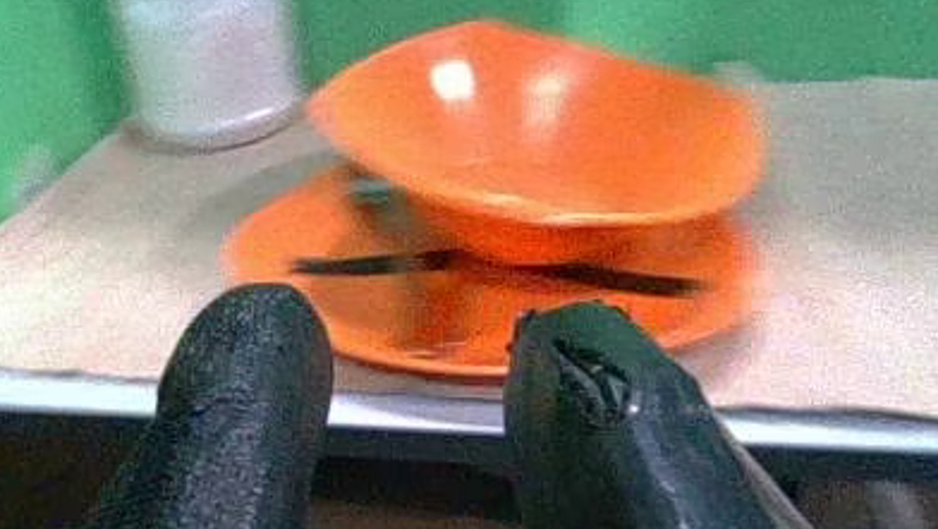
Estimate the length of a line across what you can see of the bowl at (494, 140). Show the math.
Real size ≈ 18.4 cm
Edges: (313, 95), (736, 201)
Size in the image = √((736 - 313)² + (201 - 95)²) = 436 px
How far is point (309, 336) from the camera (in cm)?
9.1
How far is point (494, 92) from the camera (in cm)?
50.3
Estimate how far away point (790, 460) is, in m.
0.336
